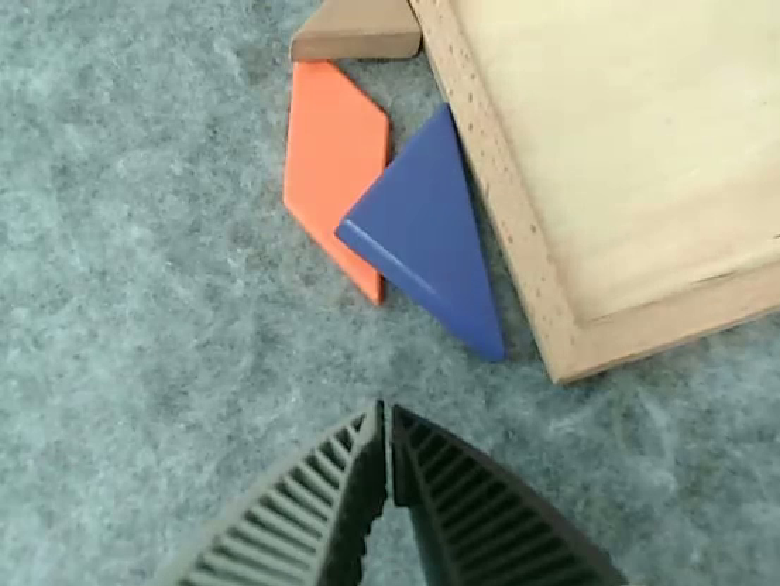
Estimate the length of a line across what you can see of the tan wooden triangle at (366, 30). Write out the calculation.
Physical size: about 2.9 cm
Opposite edges: (298, 30), (421, 30)
Size in the image = 421 - 298 = 123 px
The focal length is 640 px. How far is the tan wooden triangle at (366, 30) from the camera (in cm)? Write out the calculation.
Depth = focal length * physical size / size in the image = 640 * 2.9 / 123 = 15.1 cm
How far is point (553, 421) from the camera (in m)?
0.136
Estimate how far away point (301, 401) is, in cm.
13.9
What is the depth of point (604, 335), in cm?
13.3
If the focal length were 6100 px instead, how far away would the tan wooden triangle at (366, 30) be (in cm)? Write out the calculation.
Depth = focal length * physical size / size in the image = 6100 * 2.9 / 123 = 143.8 cm
